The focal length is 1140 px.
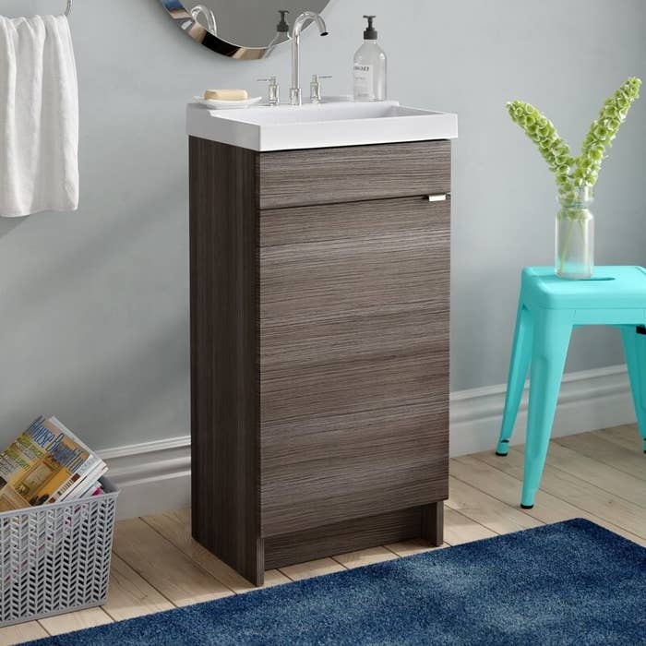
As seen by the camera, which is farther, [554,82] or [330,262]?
[554,82]

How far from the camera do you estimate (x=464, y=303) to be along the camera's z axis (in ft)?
10.1

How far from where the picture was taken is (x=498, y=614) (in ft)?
7.29

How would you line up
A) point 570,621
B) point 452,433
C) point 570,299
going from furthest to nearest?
1. point 452,433
2. point 570,299
3. point 570,621

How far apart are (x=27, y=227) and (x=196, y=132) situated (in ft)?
1.45

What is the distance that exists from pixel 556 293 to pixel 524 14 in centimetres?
81

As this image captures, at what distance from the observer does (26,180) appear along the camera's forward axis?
2301mm

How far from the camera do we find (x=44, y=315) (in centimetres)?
253

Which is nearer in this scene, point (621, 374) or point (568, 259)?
point (568, 259)

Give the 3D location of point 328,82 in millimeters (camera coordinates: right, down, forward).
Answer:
(14, -578, 2734)

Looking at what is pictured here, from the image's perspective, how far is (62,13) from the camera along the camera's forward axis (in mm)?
2385

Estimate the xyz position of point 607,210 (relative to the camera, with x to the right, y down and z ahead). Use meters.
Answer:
(0.81, -0.32, 3.23)

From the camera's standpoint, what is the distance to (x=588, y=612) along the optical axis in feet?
7.32

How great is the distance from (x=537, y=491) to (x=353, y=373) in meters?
0.79

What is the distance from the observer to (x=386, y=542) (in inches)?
100.0

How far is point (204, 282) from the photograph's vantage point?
7.83 ft

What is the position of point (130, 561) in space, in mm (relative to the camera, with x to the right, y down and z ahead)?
(-418, 519, 2475)

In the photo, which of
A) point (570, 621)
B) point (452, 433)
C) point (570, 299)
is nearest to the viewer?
point (570, 621)

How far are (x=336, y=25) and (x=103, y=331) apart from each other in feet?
2.99

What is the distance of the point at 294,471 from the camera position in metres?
2.31

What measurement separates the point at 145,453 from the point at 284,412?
0.56 metres

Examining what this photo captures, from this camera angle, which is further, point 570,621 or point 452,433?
point 452,433

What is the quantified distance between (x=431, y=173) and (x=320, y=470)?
2.13 ft
